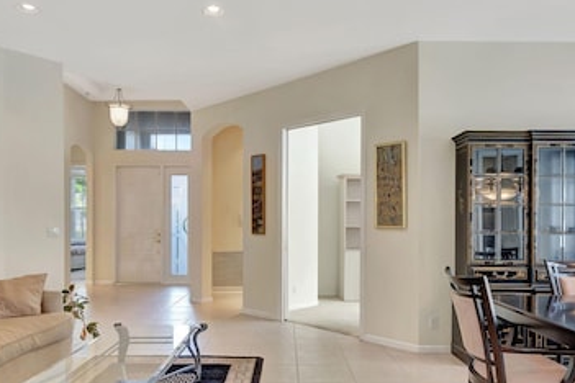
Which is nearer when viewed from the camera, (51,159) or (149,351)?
(149,351)

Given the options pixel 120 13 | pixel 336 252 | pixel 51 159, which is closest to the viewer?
pixel 120 13

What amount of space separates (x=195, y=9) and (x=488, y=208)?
313 cm

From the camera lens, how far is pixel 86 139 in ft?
30.0

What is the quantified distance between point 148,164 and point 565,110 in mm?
7303

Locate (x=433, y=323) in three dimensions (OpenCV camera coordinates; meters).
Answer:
(1.45, 1.32, 4.65)

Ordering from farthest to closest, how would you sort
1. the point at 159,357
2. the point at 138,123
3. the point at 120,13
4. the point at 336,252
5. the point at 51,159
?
the point at 138,123 → the point at 336,252 → the point at 51,159 → the point at 120,13 → the point at 159,357

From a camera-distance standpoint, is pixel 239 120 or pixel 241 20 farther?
pixel 239 120

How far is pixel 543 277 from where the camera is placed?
4.26 metres

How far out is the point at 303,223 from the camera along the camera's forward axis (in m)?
7.16

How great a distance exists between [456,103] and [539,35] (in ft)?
3.14

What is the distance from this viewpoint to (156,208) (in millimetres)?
9548

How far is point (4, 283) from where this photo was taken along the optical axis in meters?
4.02

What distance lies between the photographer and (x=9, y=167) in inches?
195

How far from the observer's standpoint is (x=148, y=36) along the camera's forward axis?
4.79 metres

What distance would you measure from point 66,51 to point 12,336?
10.1 ft

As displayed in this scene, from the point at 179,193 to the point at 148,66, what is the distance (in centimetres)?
420

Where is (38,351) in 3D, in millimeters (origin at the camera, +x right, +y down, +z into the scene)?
(-1871, 1208, 3524)

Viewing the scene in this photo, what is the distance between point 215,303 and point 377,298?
130 inches

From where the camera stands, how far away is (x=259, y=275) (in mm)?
6488

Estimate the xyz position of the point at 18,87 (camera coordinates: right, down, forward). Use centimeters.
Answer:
(-277, -105, 510)

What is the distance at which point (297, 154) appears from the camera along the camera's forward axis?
278 inches

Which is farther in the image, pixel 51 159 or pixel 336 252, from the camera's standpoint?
pixel 336 252
